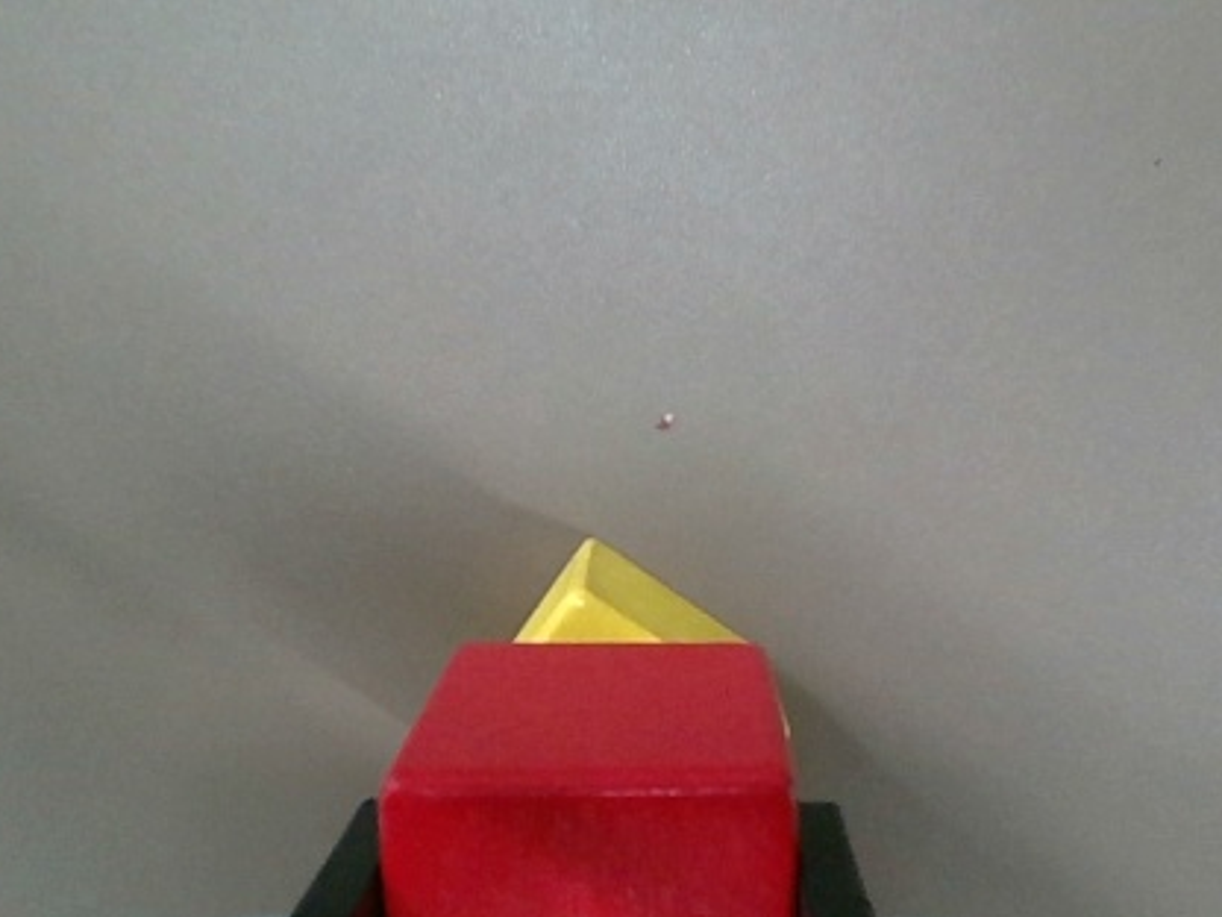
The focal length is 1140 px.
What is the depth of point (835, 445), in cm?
25.0
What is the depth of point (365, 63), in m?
0.240
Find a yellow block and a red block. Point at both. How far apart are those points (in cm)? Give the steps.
Yellow block: pixel (597, 598), depth ≈ 21.9 cm
Red block: pixel (586, 800), depth ≈ 13.5 cm
Gap across the image ≈ 1.3 cm
Depth gap = 21.9 - 13.5 = 8.4 cm
Straight-line distance = √(gap across the image² + depth gap²) = √(1.3² + 8.4²) = 8.5 cm
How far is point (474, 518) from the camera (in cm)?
25.1
